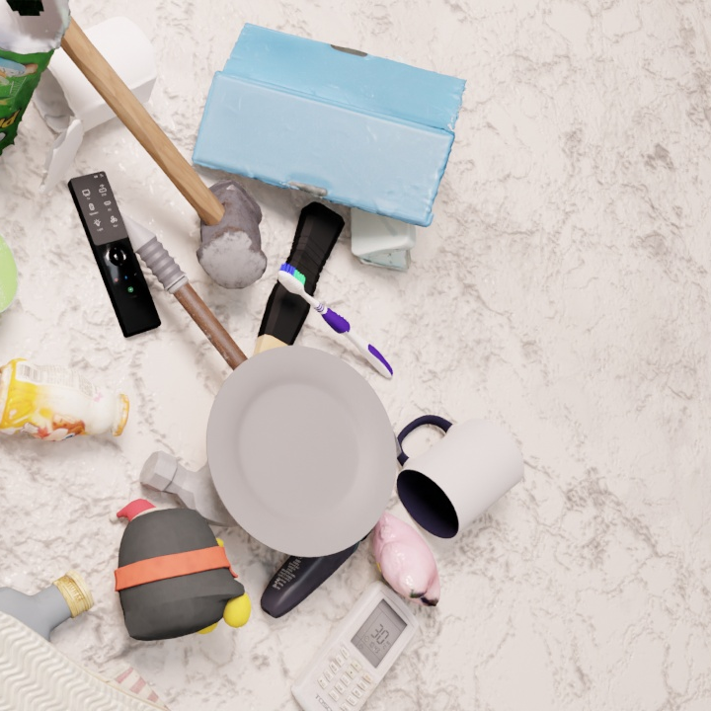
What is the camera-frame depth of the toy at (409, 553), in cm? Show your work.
Opposite edges: (383, 514), (433, 606)
Real span parallel to the image plane: about 9.8 cm
Span in the image = sqrt((433 - 383)^2 + (606 - 514)^2) = 105 px
Focal length: about 910 px
Depth = focal length * real span / span in the image = 910 * 9.8 / 105 = 84.9 cm
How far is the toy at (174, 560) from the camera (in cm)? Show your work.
Opposite edges: (144, 499), (144, 640)
Real span parallel to the image plane: about 11.6 cm
Span in the image = 640 - 499 = 141 px
Depth = focal length * real span / span in the image = 910 * 11.6 / 141 = 74.9 cm
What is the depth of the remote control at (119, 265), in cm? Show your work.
Opposite edges: (85, 174), (143, 332)
Real span parallel to the image plane: about 15.1 cm
Span in the image = sqrt((143 - 85)^2 + (332 - 174)^2) = 168 px
Depth = focal length * real span / span in the image = 910 * 15.1 / 168 = 81.8 cm
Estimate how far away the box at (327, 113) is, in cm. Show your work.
Opposite edges: (209, 88), (449, 154)
Real span parallel to the image plane: about 23.3 cm
Span in the image = sqrt((449 - 209)^2 + (154 - 88)^2) = 249 px
Depth = focal length * real span / span in the image = 910 * 23.3 / 249 = 85.2 cm
